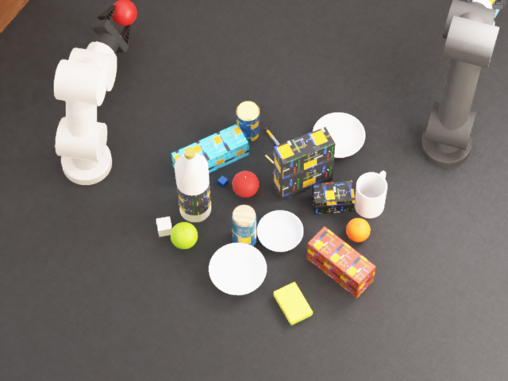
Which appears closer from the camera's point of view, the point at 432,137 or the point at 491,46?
the point at 491,46

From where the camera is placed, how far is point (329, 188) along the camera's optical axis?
138.84 inches

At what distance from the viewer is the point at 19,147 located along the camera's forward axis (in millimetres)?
3675

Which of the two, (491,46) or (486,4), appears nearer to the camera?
(491,46)

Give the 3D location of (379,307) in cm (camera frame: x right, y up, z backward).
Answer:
(33.9, -31.5, -341.9)

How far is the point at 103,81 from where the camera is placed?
11.222 feet

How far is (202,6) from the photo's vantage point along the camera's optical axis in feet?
12.86

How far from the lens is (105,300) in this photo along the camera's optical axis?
343.6 centimetres

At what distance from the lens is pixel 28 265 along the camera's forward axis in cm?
348.9

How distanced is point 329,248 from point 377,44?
30.05 inches

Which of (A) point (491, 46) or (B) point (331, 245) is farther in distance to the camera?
(B) point (331, 245)

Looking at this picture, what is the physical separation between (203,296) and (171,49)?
826 millimetres

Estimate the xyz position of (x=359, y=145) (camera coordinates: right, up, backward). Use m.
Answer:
(0.301, 0.129, -3.641)

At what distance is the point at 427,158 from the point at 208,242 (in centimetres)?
67.5

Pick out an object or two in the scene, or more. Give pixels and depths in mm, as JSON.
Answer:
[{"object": "mug", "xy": [371, 194], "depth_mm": 3585}, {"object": "box", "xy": [219, 148], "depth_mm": 3586}]

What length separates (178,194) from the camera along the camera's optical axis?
3.48 m

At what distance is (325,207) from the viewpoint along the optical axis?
3530 mm

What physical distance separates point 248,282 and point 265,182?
1.038 feet
